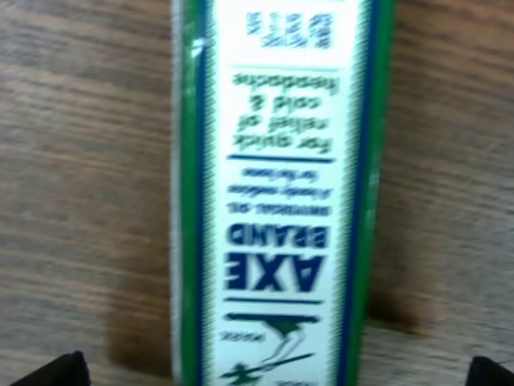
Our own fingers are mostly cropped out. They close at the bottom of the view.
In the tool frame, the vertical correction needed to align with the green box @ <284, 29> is 68 mm up.
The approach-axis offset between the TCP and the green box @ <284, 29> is 6 mm.
